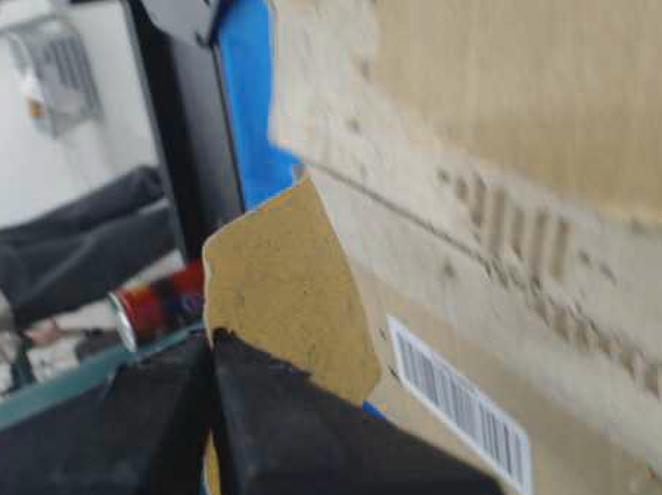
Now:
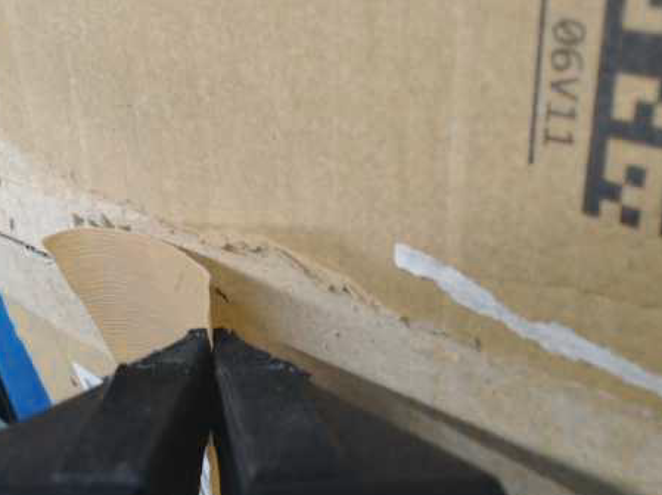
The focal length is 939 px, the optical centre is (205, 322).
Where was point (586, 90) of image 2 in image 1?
out of view
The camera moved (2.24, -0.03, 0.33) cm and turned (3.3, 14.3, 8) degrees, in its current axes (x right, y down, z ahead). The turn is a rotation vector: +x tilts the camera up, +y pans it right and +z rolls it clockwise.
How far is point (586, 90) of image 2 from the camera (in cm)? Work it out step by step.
Same point in image 1: out of view, so can't triangulate
Depth by eye ≈ 8.6 cm
